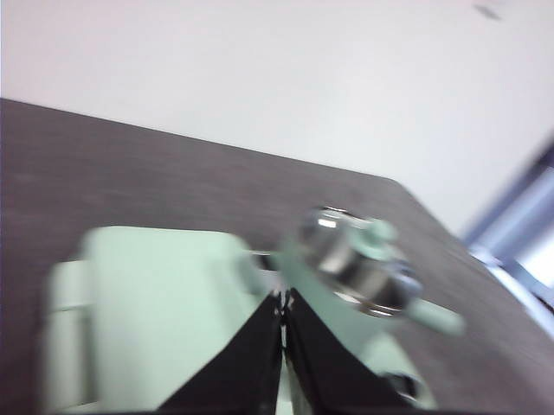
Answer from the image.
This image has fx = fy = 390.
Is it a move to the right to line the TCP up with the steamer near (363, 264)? Yes.
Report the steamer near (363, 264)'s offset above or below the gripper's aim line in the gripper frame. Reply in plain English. In the gripper's frame, the vertical correction needed to align with the steamer near (363, 264) is 5 in down.
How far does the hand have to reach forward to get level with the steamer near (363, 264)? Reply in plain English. Depth-wise, along the approach, the steamer near (363, 264) lies in front of the fingers by 10 in.
